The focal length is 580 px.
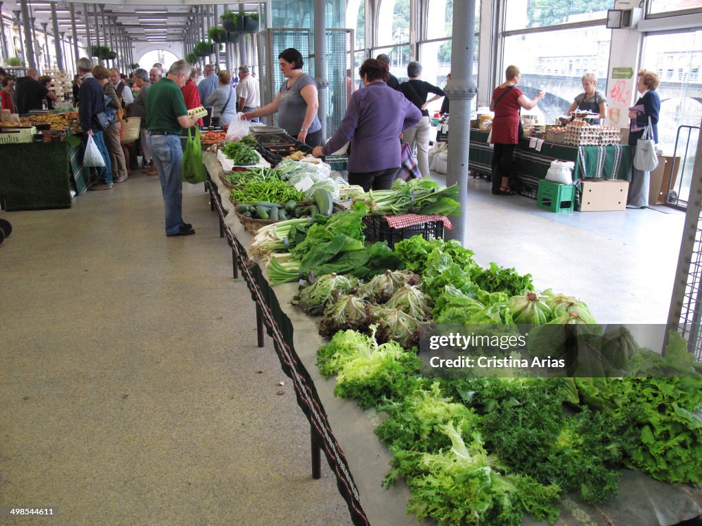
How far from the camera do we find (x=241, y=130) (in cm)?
667

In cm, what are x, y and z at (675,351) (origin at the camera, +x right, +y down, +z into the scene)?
(93, 25, 167)

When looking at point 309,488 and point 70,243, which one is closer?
point 309,488

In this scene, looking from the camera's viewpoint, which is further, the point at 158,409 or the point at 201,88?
the point at 201,88

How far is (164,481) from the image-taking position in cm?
280

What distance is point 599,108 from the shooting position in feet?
29.4

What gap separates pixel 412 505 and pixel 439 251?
1.39 metres

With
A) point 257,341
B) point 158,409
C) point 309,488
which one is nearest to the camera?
point 309,488

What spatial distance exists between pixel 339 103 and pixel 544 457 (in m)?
9.72

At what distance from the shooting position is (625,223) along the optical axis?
24.4 ft

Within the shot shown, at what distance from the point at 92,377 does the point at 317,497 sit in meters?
1.91

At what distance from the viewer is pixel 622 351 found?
5.84ft

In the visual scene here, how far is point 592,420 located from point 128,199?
28.8ft

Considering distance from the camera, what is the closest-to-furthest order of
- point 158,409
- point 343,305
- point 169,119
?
point 343,305 → point 158,409 → point 169,119

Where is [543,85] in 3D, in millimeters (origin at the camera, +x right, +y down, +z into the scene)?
(3863, -3560, 11719)

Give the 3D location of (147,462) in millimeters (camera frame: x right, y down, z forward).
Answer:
(-1026, 1008, 2943)

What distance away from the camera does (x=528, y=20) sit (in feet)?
38.9

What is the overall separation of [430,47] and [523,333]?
51.7 ft

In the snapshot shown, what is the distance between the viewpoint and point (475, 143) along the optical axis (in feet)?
35.0

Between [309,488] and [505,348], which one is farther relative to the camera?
[309,488]

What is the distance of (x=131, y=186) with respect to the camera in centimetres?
1027

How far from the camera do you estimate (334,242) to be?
9.21 feet

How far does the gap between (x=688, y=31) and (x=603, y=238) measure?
379cm
